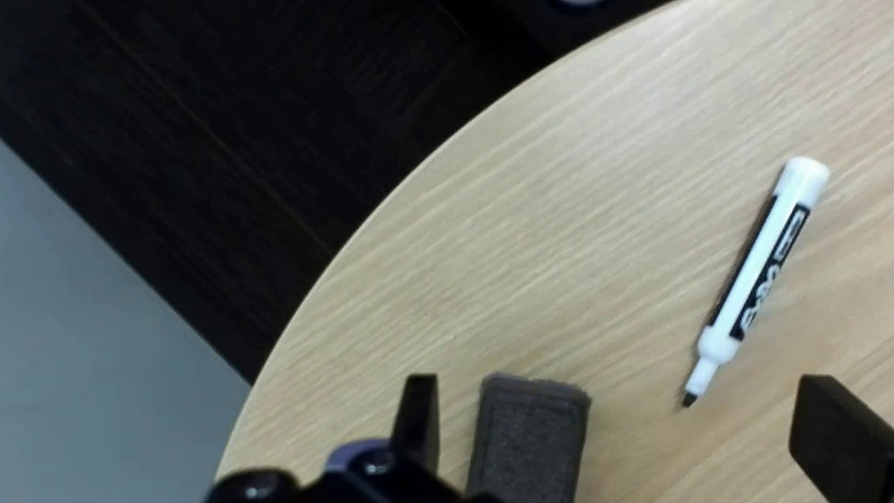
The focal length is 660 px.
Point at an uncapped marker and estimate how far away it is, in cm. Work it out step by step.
Location: (756, 269)
Edge pixels: (692, 403), (813, 159)
Apparent span = sqrt((813 - 692)**2 + (403 - 159)**2) = 272 px
True span ~ 11.8 cm
Depth = focal length * true span / apparent span = 660 * 11.8 / 272 = 28.6 cm
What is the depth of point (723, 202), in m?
0.30
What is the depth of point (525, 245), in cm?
30.8
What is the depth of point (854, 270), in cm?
30.0
